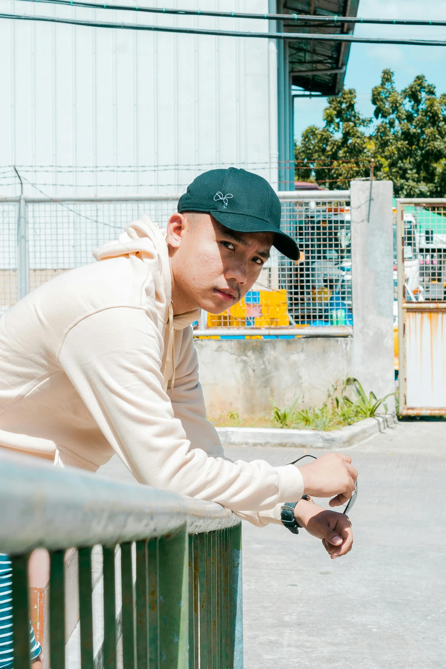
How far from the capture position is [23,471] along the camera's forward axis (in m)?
0.59

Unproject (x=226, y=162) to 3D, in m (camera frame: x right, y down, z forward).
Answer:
(0.07, -3.22, 12.92)

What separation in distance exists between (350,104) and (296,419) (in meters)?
21.0

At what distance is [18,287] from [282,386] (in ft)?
11.8

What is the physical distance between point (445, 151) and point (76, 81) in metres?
16.1

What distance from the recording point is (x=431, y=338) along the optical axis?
27.6ft

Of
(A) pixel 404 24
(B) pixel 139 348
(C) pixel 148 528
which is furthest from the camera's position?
(A) pixel 404 24

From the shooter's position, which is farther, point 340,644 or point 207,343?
point 207,343

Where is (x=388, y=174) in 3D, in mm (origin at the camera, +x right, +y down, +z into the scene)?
(6190, -5962, 25781)

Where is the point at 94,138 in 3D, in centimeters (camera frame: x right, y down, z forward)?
(-245, -373, 1313)

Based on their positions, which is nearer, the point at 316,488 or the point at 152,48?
the point at 316,488

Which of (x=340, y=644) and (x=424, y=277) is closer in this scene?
(x=340, y=644)

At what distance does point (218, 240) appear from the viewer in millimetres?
2008

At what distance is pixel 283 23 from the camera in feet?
49.6

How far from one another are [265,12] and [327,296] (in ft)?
23.0

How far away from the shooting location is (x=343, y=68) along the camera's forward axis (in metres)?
19.0

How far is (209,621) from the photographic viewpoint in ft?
5.71

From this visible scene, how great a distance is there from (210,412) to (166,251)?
6.62m

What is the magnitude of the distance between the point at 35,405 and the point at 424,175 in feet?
83.8

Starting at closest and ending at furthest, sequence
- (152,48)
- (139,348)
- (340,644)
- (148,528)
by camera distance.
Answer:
(148,528) < (139,348) < (340,644) < (152,48)

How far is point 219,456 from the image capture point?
7.50 ft

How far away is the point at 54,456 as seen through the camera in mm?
1878

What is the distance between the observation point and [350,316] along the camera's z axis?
856 cm
